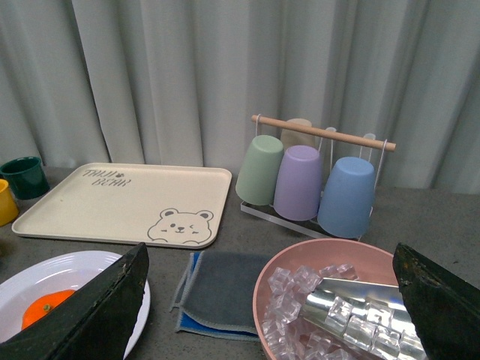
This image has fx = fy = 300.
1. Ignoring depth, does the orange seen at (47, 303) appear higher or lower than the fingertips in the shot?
lower
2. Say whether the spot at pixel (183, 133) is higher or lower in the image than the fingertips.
higher
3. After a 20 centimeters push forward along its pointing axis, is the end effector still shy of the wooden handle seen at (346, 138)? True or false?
true
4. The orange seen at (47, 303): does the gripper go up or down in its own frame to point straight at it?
down
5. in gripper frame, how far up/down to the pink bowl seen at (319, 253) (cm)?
19.8 centimeters down
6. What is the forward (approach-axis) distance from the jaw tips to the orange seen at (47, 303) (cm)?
roughly 15.2 centimeters
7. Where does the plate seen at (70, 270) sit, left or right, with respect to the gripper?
left
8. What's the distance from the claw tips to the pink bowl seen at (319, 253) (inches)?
roughly 11.9 inches
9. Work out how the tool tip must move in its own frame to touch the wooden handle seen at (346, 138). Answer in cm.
16.4 centimeters right, 11.1 centimeters down and 38.6 centimeters forward
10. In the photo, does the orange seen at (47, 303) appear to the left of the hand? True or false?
true
